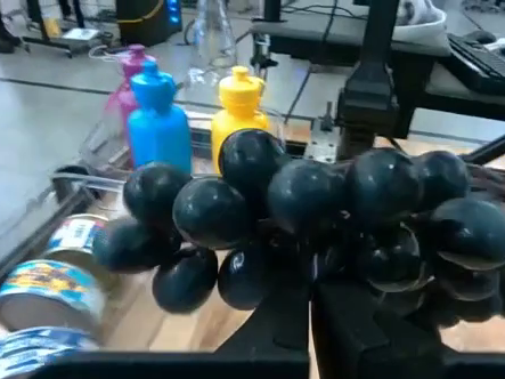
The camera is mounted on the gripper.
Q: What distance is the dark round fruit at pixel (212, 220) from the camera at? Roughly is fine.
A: 11 cm
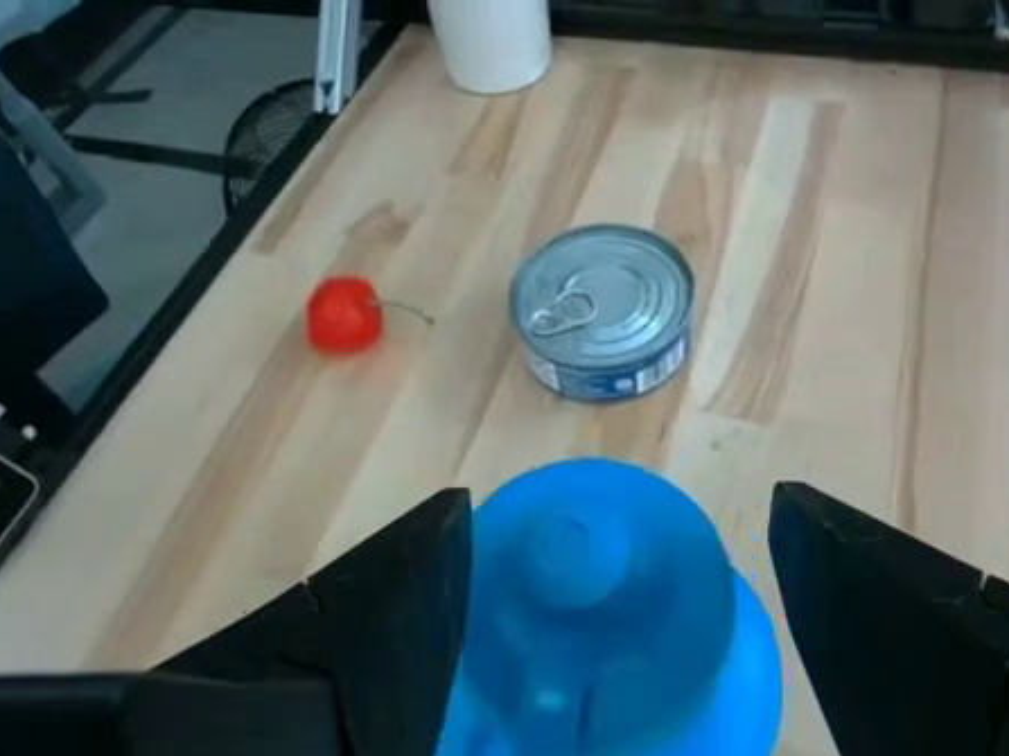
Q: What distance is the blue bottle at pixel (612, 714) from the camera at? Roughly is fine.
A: 11 cm
